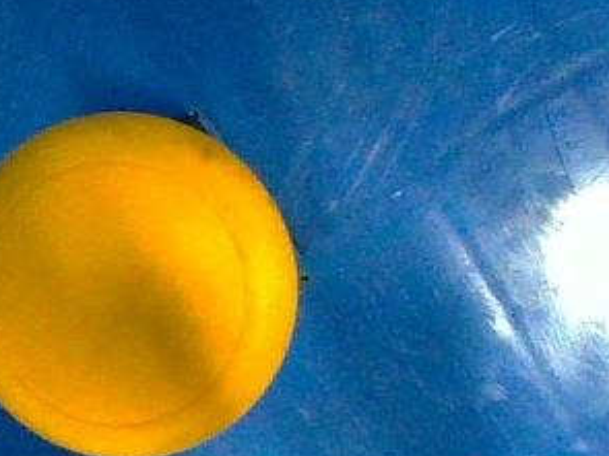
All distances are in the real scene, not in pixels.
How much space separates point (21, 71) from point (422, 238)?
0.079 metres

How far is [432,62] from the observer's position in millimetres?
152

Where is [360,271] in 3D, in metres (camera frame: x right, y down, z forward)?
(0.010, 0.008, 0.156)

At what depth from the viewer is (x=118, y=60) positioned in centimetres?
14.6

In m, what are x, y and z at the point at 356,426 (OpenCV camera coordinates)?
(0.010, 0.038, 0.159)

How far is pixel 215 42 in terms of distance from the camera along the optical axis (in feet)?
0.483

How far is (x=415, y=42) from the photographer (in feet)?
0.497

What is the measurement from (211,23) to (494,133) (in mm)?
55

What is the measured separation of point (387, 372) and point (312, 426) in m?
0.018

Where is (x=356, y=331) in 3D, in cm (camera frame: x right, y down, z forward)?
(0.9, 2.0, 15.7)

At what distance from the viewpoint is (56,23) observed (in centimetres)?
14.5

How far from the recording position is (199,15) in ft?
0.479

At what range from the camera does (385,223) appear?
0.155 meters

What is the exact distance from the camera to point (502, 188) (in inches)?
6.15

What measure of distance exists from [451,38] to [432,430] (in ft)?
0.239

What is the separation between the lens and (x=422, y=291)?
0.157 metres
